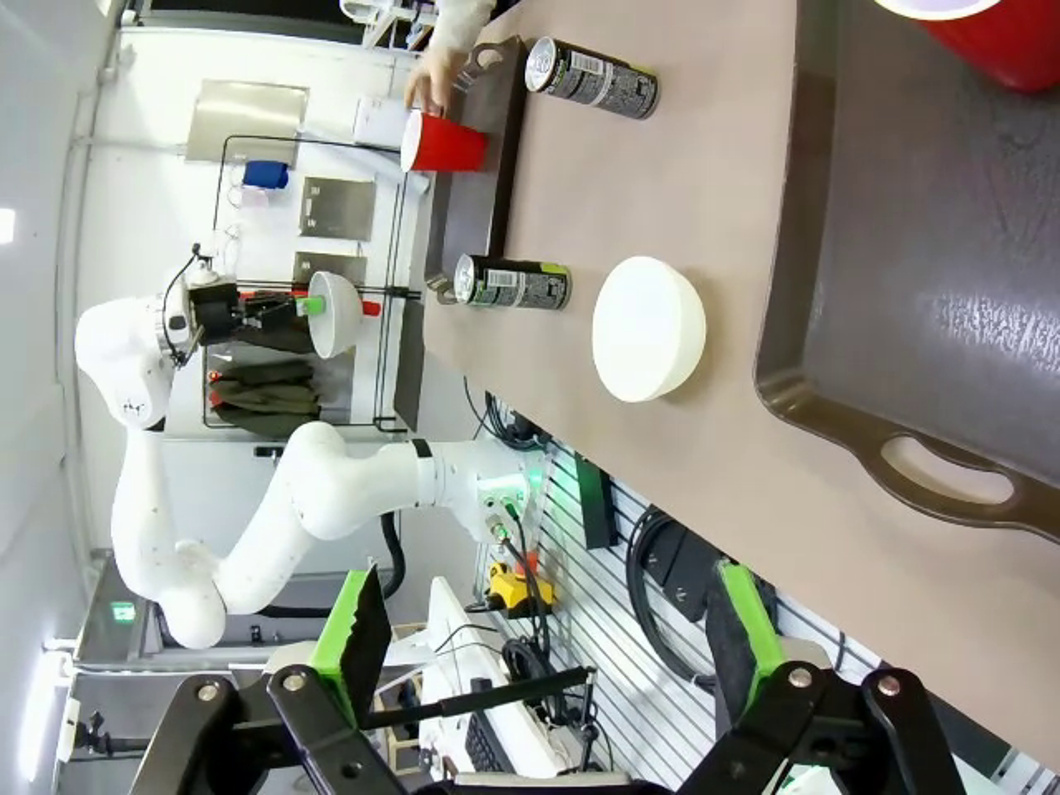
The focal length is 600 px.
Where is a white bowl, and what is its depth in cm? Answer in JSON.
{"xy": [650, 318], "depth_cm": 43.6}
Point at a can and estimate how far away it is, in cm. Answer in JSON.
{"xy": [572, 73], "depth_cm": 44.4}
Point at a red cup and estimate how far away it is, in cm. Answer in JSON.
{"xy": [436, 144], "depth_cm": 75.0}
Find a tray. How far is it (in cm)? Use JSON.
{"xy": [915, 307], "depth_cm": 29.4}
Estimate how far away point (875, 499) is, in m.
0.320
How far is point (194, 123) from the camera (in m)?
3.118
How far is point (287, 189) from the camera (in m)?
3.464
